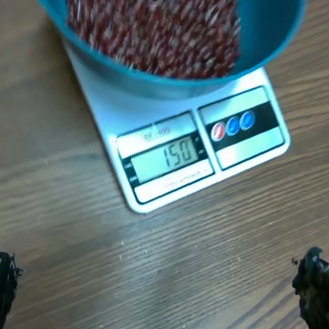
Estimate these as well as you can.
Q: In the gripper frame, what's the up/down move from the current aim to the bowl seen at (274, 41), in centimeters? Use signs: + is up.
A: 6.1
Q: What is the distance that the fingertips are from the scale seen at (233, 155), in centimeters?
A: 16.9
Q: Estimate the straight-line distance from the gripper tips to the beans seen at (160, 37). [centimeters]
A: 17.0
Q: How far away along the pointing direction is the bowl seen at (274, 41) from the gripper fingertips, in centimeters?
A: 12.9
